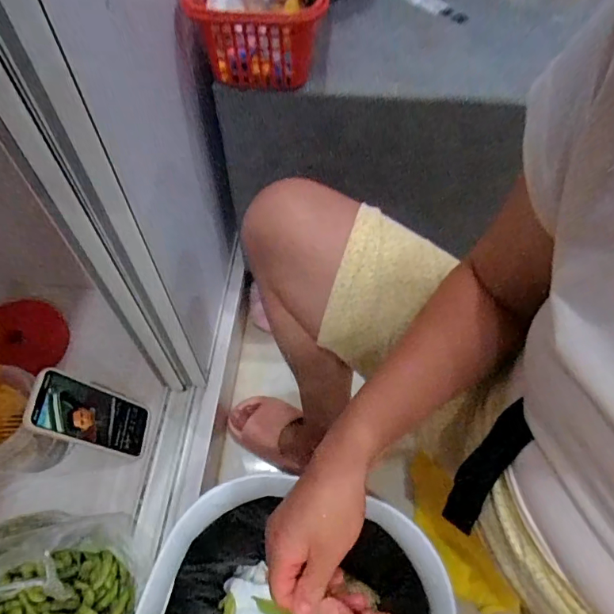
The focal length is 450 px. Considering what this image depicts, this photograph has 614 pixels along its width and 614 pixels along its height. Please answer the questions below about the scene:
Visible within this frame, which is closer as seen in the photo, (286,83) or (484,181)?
(286,83)

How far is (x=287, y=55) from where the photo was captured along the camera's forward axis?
0.491 m

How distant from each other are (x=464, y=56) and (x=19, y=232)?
2.145ft

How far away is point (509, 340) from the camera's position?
37.2cm

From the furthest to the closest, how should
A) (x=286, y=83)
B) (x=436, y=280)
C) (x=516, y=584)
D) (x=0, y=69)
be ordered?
1. (x=286, y=83)
2. (x=436, y=280)
3. (x=516, y=584)
4. (x=0, y=69)

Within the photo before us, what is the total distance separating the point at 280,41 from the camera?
0.474 meters

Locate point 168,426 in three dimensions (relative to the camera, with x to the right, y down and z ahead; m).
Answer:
(-0.204, 0.176, 0.639)

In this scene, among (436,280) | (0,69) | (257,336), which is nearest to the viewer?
(0,69)

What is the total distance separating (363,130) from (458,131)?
117 mm

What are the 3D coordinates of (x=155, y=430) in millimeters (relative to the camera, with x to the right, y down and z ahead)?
(-220, 180, 630)

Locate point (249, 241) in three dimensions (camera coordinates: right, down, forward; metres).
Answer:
(-0.062, -0.068, 0.485)

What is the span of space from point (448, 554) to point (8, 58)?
2.432 feet

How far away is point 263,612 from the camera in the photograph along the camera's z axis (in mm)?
496

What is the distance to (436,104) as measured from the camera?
547mm

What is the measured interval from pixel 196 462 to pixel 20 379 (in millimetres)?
253

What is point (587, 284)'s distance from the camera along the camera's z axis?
0.248m

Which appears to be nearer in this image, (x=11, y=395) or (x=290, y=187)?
(x=290, y=187)

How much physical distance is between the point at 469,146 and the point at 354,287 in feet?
0.907

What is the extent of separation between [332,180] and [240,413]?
1.308 feet

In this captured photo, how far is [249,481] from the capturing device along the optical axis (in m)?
0.427

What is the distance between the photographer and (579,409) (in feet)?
0.897

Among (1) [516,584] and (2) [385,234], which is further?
(2) [385,234]

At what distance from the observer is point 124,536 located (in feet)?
1.688
